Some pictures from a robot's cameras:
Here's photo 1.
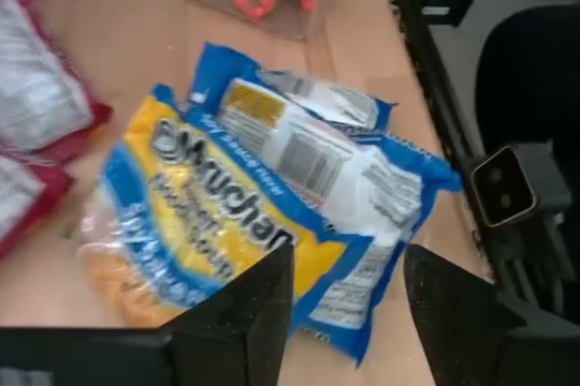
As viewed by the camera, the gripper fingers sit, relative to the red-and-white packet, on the right.
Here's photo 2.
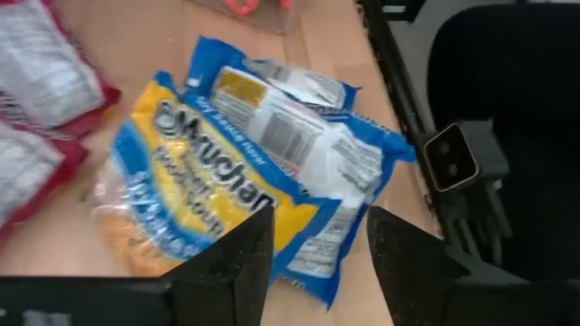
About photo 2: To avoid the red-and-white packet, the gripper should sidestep right.
